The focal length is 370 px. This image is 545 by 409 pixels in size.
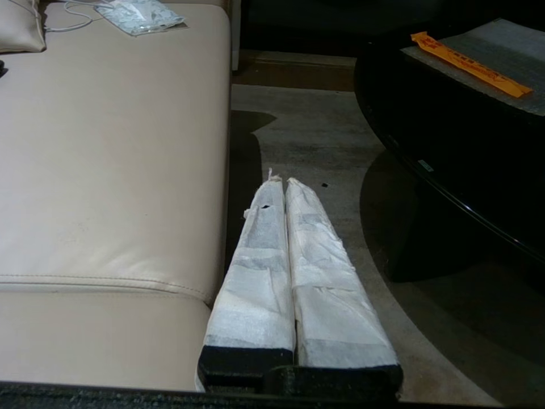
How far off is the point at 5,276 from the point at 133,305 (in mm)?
134

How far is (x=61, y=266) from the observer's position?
1.157 feet

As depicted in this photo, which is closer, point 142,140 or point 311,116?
point 142,140

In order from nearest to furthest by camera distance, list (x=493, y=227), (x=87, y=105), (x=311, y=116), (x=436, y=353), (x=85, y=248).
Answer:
1. (x=85, y=248)
2. (x=493, y=227)
3. (x=87, y=105)
4. (x=436, y=353)
5. (x=311, y=116)

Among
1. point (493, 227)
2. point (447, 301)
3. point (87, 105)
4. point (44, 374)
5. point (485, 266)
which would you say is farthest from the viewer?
point (485, 266)

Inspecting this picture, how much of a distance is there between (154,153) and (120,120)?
0.091m

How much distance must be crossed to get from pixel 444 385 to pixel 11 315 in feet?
2.539

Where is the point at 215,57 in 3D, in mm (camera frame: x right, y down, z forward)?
(-109, -280, 693)

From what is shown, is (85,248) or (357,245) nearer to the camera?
(85,248)

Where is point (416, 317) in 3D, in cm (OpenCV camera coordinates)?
(32.8, 25.8, 85.1)

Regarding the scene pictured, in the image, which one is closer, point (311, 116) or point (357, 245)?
point (357, 245)

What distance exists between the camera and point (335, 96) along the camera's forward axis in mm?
1536

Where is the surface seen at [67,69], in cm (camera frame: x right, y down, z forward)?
(-34.6, -22.9, 59.7)

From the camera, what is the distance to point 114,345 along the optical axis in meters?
0.305

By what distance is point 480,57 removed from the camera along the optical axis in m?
0.841

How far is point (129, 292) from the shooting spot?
1.129ft

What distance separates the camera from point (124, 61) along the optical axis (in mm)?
632

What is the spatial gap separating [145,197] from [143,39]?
42.5 centimetres

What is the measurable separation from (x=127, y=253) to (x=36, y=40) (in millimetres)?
507

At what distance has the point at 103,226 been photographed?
39.0 cm

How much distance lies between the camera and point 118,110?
53.3cm

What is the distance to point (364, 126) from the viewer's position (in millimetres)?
1391

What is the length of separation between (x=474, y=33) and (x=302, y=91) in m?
0.710
